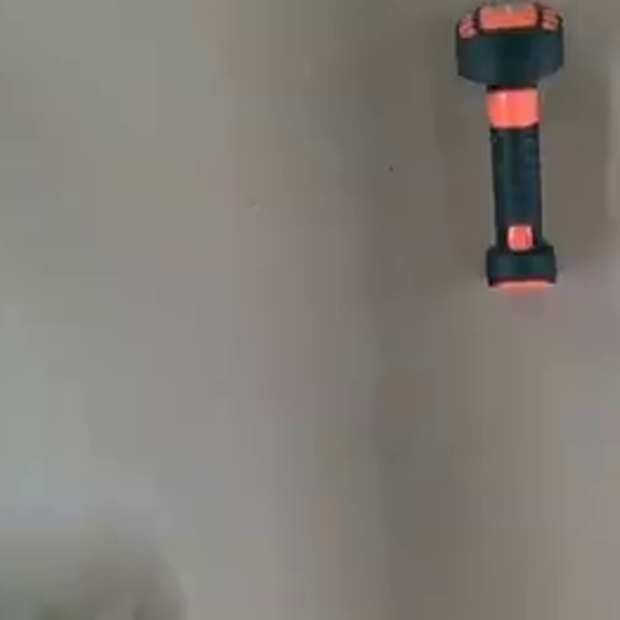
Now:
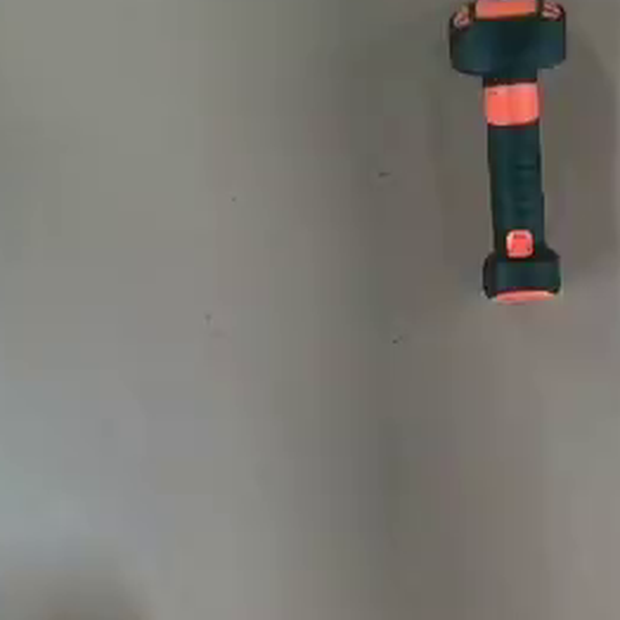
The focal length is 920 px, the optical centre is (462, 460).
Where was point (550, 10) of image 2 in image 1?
[549, 21]
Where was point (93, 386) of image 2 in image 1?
[121, 366]
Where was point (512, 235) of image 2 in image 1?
[513, 230]
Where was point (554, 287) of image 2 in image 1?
[552, 277]
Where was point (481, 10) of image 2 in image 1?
[485, 21]
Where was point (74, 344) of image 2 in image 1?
[104, 327]
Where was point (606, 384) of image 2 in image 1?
[600, 366]
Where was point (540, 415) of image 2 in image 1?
[538, 395]
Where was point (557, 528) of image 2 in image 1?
[553, 500]
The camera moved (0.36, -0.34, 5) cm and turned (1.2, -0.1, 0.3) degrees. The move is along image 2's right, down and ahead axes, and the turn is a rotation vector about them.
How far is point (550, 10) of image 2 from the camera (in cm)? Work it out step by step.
Match in image 1: (549, 21)
Lens distortion: small
Corrected for the turn = (549, 21) rotated by (-1.2, 0.1, -0.3) degrees = (548, 44)
Disparity in y = 44 - 10 = 34 px
Pixels from centre = 44 - 460 = -416 px
Depth = (focal length * move down - pixels from centre * move ahead) / disparity = (920 * (-0.34) - (-416) * 5) / 34 = (-312.8 - (-2080)) / 34 = 1767.2 / 34 = 52.0 cm
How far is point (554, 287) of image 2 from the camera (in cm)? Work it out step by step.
Match in image 1: (552, 277)
Lens distortion: small
Corrected for the turn = (552, 277) rotated by (-1.2, 0.1, -0.3) degrees = (552, 296)
Disparity in y = 296 - 287 = 9 px, too small to triangulate
Depth by eye: about 55.6 cm
